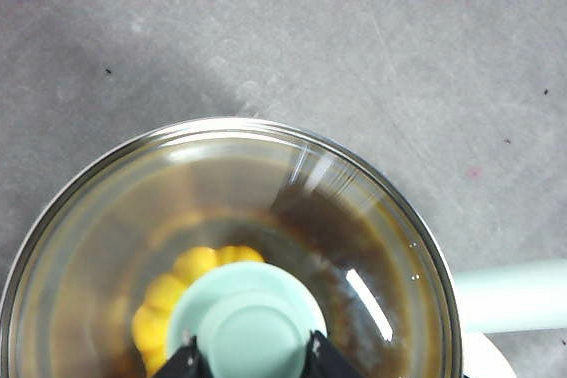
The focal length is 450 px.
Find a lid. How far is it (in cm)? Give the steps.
Position in the image: (197, 197)
Endpoints: (3, 297), (452, 297)
Size in pixels = 452 - 3 = 449 px
Real size: about 15.5 cm
Depth = focal length * real size / size in pixels = 450 * 15.5 / 449 = 15.5 cm
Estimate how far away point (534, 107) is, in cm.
34.8
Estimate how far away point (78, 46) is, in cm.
32.3
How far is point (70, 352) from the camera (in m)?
0.16
